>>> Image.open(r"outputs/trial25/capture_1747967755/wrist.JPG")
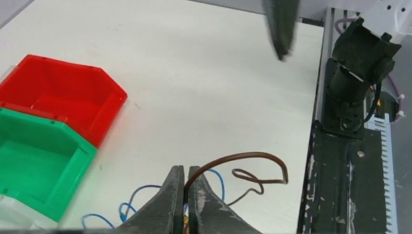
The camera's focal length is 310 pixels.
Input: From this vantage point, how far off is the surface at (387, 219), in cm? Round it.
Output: 45 cm.
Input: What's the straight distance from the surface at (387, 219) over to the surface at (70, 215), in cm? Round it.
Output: 45 cm.
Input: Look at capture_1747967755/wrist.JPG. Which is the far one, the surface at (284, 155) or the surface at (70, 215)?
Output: The surface at (284, 155).
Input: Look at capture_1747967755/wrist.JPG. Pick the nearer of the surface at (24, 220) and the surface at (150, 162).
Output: The surface at (24, 220).
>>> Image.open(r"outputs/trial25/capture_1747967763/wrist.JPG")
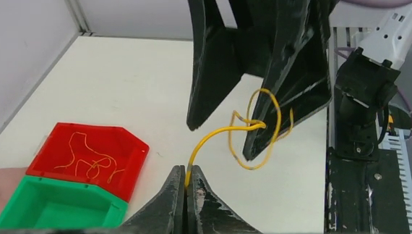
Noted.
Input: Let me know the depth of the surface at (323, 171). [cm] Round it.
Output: 55 cm.
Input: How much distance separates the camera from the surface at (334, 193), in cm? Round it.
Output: 52 cm.
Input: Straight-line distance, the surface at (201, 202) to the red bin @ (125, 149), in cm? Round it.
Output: 52 cm.
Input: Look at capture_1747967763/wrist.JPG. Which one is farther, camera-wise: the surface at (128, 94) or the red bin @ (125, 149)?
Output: The surface at (128, 94).
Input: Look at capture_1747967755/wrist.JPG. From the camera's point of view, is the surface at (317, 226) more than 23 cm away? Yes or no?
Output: Yes.
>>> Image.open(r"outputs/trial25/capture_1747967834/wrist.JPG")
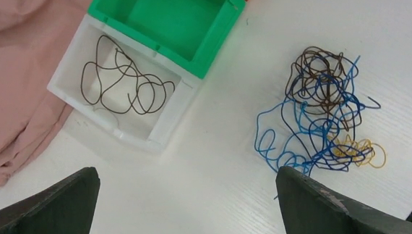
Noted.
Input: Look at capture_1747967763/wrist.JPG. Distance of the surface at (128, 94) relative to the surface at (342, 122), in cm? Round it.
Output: 47 cm.
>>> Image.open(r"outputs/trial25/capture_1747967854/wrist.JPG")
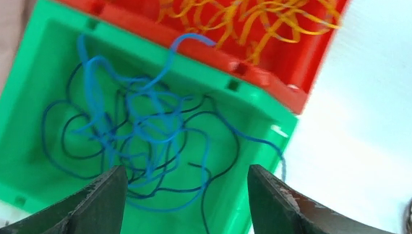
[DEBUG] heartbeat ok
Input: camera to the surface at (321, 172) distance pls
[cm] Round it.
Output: 26 cm.
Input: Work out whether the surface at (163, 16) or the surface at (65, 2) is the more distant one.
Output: The surface at (163, 16).
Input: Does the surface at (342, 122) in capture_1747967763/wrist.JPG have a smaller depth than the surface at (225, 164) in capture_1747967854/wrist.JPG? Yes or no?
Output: No.
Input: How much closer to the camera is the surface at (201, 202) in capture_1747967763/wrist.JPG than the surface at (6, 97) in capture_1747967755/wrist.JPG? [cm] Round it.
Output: 39 cm.
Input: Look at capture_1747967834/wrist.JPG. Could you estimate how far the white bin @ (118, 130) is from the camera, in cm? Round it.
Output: 40 cm.
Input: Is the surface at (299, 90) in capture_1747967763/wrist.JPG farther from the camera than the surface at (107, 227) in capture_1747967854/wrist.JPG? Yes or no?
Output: Yes.
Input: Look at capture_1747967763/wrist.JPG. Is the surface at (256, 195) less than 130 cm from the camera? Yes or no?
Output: Yes.
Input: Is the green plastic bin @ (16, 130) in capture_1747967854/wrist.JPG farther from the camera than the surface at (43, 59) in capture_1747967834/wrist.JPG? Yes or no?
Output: No.
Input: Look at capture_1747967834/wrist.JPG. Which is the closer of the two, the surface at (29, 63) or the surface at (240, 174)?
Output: The surface at (240, 174).
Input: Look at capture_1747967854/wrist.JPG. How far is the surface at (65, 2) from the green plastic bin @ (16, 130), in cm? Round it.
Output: 8 cm.
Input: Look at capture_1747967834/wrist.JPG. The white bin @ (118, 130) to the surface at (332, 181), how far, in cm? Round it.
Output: 28 cm.
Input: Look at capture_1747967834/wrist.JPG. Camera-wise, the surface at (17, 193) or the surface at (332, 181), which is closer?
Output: The surface at (332, 181).
